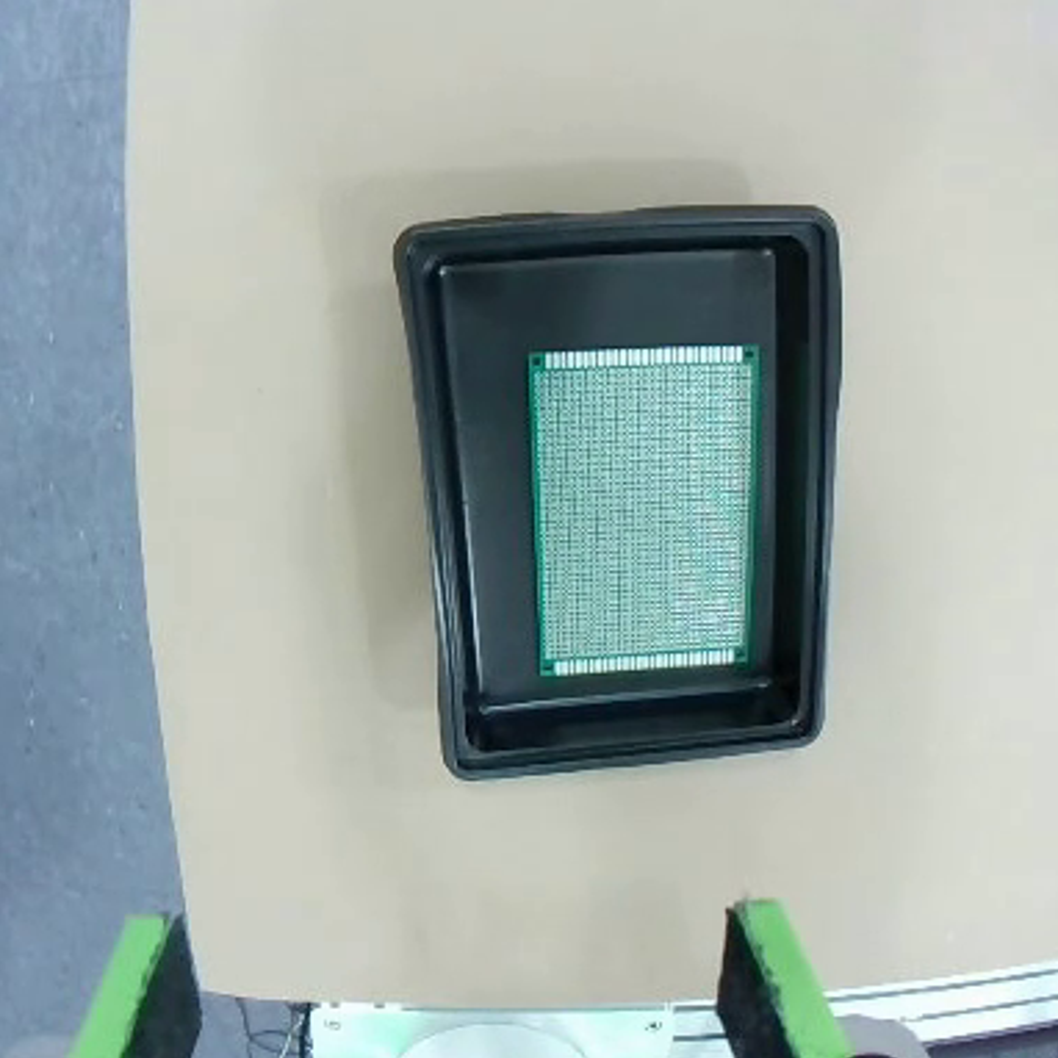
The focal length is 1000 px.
Q: How far should the jaws open to grab the green board at <643, 436>?
A. 0.039 m
B. 0.080 m
A: B.
Q: What depth does the camera see the green board at <643, 436> at?
A. 0.518 m
B. 0.792 m
C. 0.338 m
D. 0.221 m
A: C.
